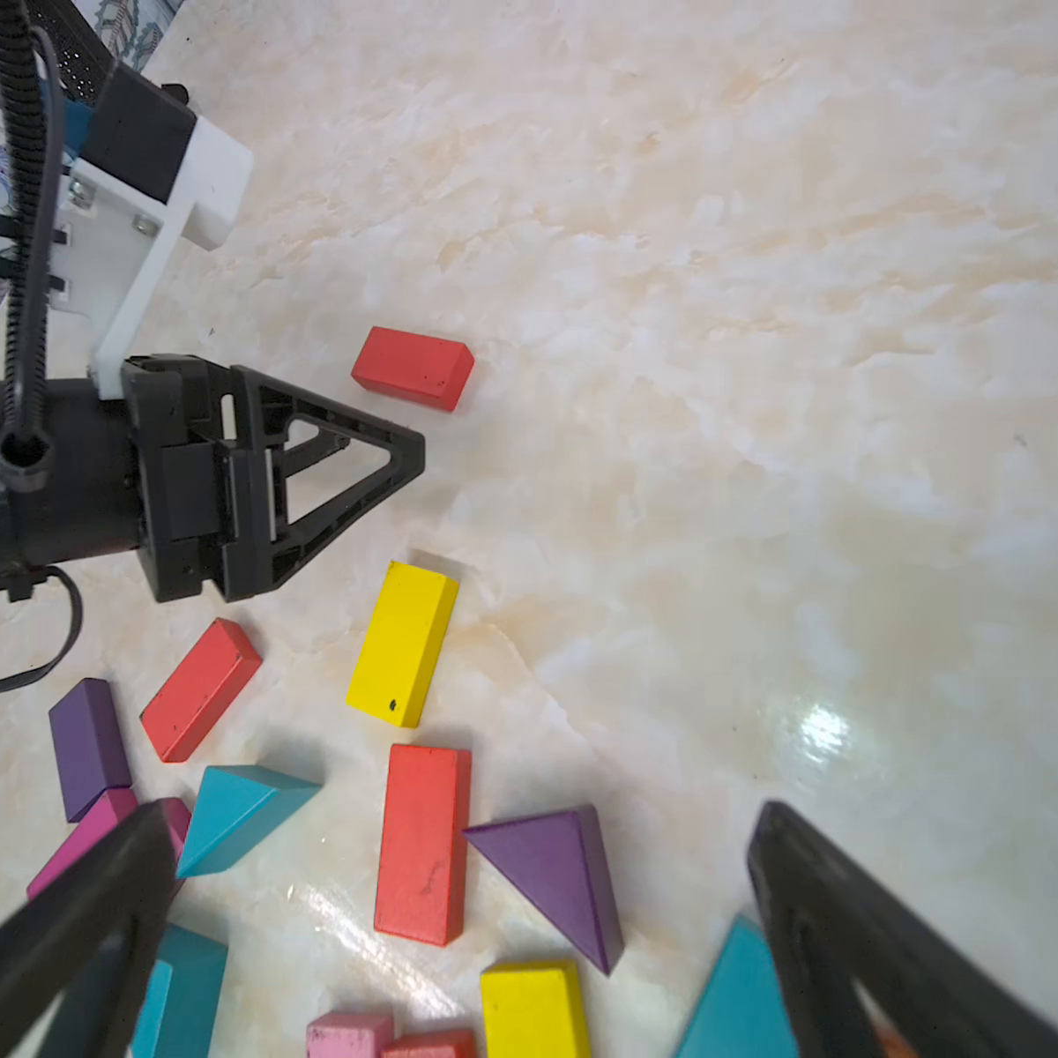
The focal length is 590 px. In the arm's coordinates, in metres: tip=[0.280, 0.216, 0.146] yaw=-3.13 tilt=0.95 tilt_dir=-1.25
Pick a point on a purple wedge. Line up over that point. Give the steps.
Purple wedge: pixel (556, 870)
Where the gripper would land: (614, 819)
Gap right in the picture ≈ -0.013 m
Gap up in the picture ≈ -0.012 m
Picture right, in the arm's axes = (cos(yaw), sin(yaw)) = (cos(-3.13), sin(-3.13)) = (-1.000, -0.012)
Picture up, in the arm's axes = (-sin(yaw), cos(yaw)) = (0.012, -1.000)
Move = gap right * picture right + gap up * picture up = -0.013 * (-1.000, -0.012) + (-0.012) * (0.012, -1.000) = (0.013, 0.012) m
Target = tip + move = (0.280, 0.216) + (0.013, 0.012) = (0.293, 0.228) m
Length of the move = sqrt(0.013^2 + 0.012^2) = 0.018 m
Already lined up (within 0.02 m)? 0.018 < 0.02, so yes
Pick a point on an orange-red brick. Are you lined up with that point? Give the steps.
Orange-red brick: pixel (426, 845)
Where the gripper would land: (614, 819)
Gap right in the picture ≈ -0.066 m
Gap up in the picture ≈ -0.008 m
Picture right, in the arm's axes = (cos(yaw), sin(yaw)) = (cos(-3.13), sin(-3.13)) = (-1.000, -0.012)
Picture up, in the arm's axes = (-sin(yaw), cos(yaw)) = (0.012, -1.000)
Move = gap right * picture right + gap up * picture up = -0.066 * (-1.000, -0.012) + (-0.008) * (0.012, -1.000) = (0.066, 0.009) m
Target = tip + move = (0.280, 0.216) + (0.066, 0.009) = (0.346, 0.225) m
Length of the move = sqrt(0.066^2 + 0.009^2) = 0.067 m
Lined up (within 0.02 m)? 0.067 >= 0.02, so no
